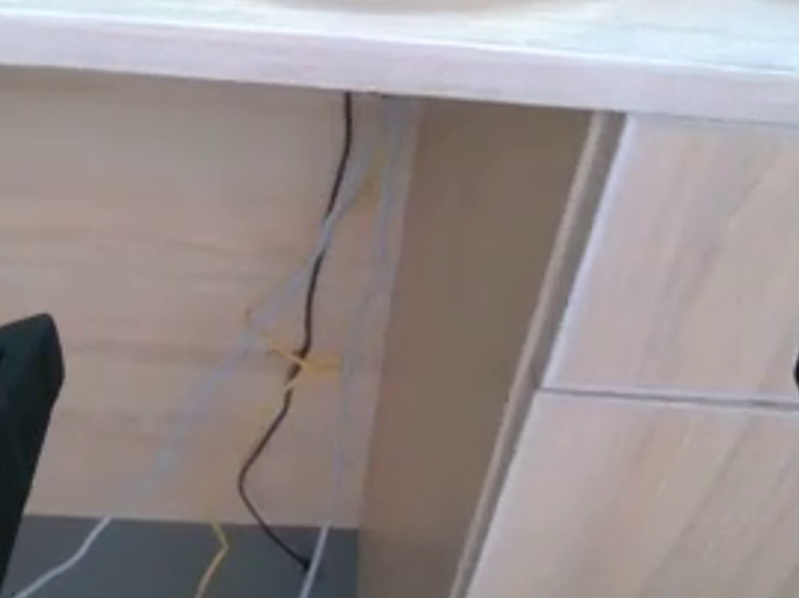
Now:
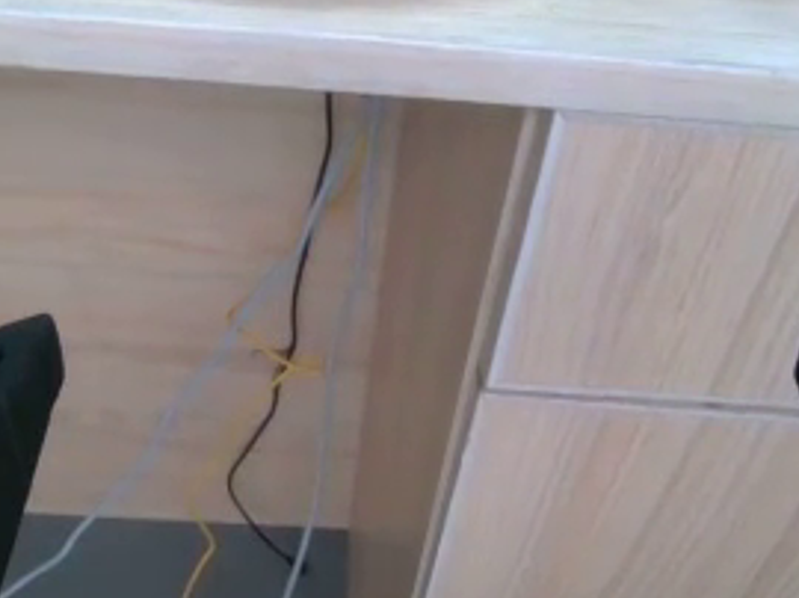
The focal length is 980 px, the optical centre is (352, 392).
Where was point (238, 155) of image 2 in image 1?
[257, 157]
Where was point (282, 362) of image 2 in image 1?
[297, 363]
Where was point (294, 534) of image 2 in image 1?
[307, 535]
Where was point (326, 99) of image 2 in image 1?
[347, 101]
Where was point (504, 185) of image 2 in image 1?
[568, 187]
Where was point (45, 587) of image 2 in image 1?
[60, 589]
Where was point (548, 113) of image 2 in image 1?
[620, 117]
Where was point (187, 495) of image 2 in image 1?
[200, 497]
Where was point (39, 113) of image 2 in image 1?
[59, 116]
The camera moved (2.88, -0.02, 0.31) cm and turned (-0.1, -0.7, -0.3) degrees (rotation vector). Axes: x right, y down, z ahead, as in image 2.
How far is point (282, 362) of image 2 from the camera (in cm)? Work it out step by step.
In image 1: (297, 363)
Lens distortion: small
Corrected for the turn = (297, 363) rotated by (0.1, 0.7, 0.3) degrees = (309, 361)
Shift in x = 309 − 282 = 27 px
Pixels from centre = 309 − 352 = -43 px
Depth = (focal length × move right − pixels from centre × move ahead) ÷ shift = (980 × 2.88 − (-43) × 0.31) ÷ 27 = (2822.4 − (-13.33)) ÷ 27 = 2835.73 ÷ 27 = 105.0 cm
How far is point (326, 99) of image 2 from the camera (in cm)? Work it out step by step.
In image 1: (347, 101)
Lens distortion: small
Corrected for the turn = (347, 101) rotated by (0.1, 0.7, 0.3) degrees = (361, 99)
Shift in x = 361 − 326 = 35 px
Pixels from centre = 361 − 352 = 9 px
Depth = (focal length × move right − pixels from centre × move ahead) ÷ shift = (980 × 2.88 − 9 × 0.31) ÷ 35 = (2822.4 − 2.79) ÷ 35 = 2819.61 ÷ 35 = 80.6 cm
